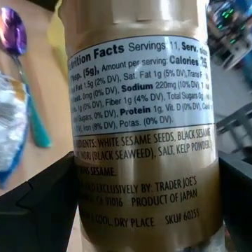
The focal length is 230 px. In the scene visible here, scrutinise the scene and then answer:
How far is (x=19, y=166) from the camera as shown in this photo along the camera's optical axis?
23.9 cm

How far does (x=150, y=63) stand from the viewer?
70mm

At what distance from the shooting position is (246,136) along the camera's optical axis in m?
2.930

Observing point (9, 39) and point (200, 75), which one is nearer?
point (200, 75)

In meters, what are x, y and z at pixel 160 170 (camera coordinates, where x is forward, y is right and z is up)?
(0.071, 0.011, -0.014)

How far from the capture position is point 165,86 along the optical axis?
0.071 metres

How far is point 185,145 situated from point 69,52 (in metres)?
0.052

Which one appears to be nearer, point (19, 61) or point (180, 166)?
point (180, 166)

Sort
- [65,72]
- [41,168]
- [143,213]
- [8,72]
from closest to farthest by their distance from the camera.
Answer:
[143,213] → [41,168] → [8,72] → [65,72]

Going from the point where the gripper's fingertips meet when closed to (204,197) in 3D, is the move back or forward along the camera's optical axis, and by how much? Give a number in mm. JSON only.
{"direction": "back", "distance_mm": 32}

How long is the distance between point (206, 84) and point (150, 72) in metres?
0.023

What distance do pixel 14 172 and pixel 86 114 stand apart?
0.627 feet

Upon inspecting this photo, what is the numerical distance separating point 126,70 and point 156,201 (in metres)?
0.042

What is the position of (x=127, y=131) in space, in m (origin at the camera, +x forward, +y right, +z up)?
(0.071, 0.001, -0.002)

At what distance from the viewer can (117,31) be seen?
2.75 inches

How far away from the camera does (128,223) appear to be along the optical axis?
7.3 centimetres

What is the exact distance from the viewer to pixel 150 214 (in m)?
0.071

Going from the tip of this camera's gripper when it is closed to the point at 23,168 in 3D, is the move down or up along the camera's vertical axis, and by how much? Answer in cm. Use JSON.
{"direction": "down", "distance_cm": 2.7}

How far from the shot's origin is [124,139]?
71 millimetres

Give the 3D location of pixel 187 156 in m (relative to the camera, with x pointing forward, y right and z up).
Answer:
(0.073, 0.020, -0.010)

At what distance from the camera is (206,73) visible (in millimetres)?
81

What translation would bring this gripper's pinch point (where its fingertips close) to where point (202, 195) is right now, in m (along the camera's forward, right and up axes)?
(-0.033, 0.014, -0.006)

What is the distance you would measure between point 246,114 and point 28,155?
10.018 ft

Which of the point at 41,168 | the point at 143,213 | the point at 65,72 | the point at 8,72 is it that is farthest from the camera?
the point at 65,72

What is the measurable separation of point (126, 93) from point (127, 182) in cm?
2.8

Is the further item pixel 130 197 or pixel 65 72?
pixel 65 72

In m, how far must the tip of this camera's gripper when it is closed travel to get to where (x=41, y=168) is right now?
0.182
